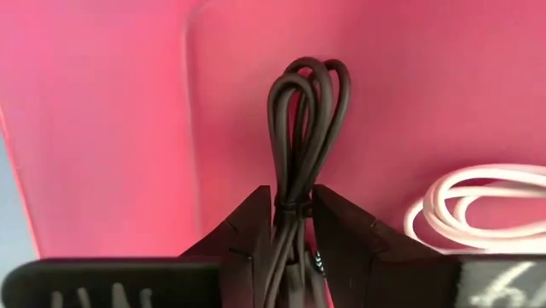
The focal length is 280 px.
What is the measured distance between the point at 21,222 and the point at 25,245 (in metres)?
0.01

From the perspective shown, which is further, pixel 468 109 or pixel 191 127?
pixel 191 127

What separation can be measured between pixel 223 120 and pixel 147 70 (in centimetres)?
3.4

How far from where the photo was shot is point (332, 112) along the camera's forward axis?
3.66 inches

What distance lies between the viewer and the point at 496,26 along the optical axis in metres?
0.09

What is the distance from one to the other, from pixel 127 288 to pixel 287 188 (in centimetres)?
7.2

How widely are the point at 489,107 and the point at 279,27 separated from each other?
0.08 meters

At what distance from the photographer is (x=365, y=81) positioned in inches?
3.92

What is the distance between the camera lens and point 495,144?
0.321ft

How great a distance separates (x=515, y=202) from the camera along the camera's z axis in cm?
10.0

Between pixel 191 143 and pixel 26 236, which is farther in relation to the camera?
pixel 26 236

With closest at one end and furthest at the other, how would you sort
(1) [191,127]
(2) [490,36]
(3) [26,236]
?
(2) [490,36] < (1) [191,127] < (3) [26,236]

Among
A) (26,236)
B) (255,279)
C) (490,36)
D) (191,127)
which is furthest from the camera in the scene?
(26,236)

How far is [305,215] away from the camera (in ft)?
0.34

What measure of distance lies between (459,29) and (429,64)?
0.043 feet

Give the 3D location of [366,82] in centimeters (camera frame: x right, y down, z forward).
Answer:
(3.3, -2.5, 10.0)

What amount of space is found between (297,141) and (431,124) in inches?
1.90

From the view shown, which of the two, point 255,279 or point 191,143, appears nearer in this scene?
point 255,279

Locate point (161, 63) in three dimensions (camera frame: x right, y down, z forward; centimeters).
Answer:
(-4.2, -3.4, 10.6)

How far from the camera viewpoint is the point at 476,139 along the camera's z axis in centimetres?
9.8

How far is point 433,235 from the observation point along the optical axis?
109 millimetres

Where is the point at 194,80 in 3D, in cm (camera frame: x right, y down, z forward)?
(-3.2, -2.9, 11.1)

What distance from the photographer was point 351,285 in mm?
74
